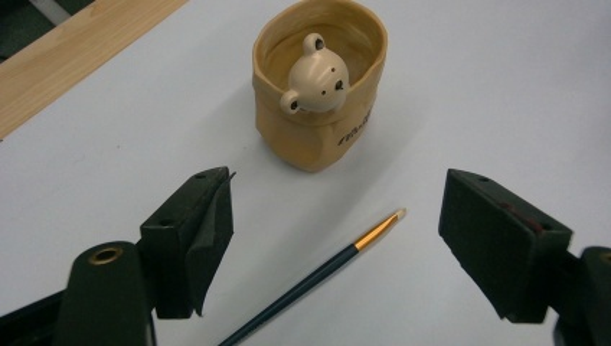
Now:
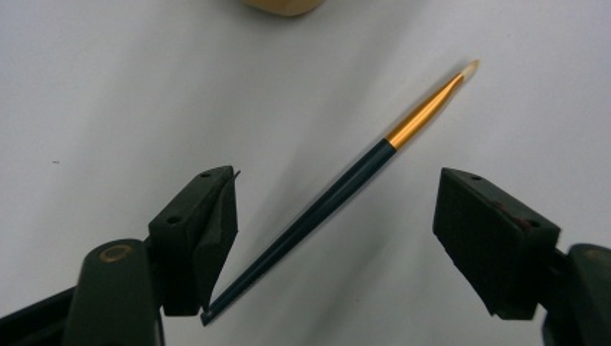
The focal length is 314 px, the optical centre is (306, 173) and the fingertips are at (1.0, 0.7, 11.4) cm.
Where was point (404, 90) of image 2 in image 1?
[365, 218]
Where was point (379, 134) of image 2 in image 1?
[349, 241]
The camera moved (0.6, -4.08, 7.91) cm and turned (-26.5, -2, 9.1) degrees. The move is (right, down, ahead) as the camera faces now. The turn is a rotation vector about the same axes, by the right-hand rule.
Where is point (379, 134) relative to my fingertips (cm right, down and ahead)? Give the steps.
In image 1: (349, 241)
Lens distortion: small
With the camera's turn undone = (349, 241) rotated by (26.5, 2, -9.1) degrees = (360, 85)
Shift in y = 85 - 134 = -49 px
Pixels from centre = 85 - 173 = -88 px
Depth = (focal length * move down - pixels from centre * move ahead) / shift = (314 * (-4.08) - (-88) * 7.91) / (-49) = (-1281.12 - (-696.08)) / (-49) = -585.04 / (-49) = 11.9 cm
Right of the camera = (x - centre x) * depth / focal length = (379 - 306) * 11.9 / 314 = 2.8 cm
Down from the camera = (y - centre y) * depth / focal length = (134 - 173) * 11.9 / 314 = -1.5 cm
Offset = (right, down, depth) - fingertips = (2.8, -1.5, 11.9) - (1.0, 0.7, 11.4) = (1.8, -2.2, 0.5) cm
If I closed now, would that point be between the fingertips? no
